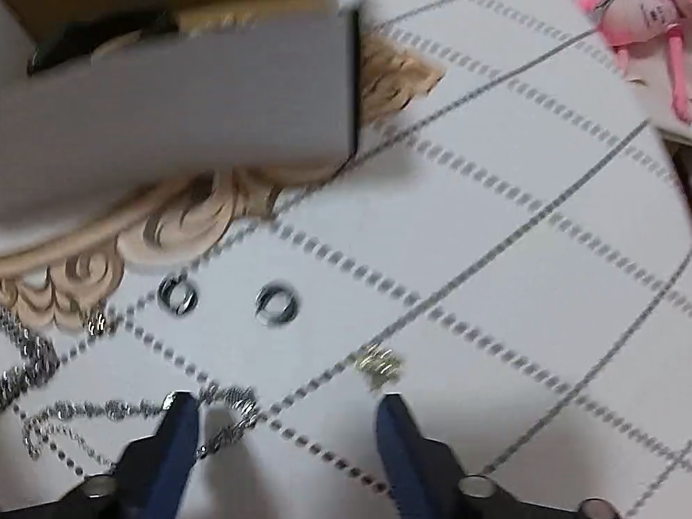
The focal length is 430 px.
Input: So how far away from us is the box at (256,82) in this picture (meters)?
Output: Around 0.110 meters.
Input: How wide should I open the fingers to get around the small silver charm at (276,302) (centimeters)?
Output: Around 1.4 centimeters, I'd say.
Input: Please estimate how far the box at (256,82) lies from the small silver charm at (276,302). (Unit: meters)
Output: Somewhere around 0.069 meters.
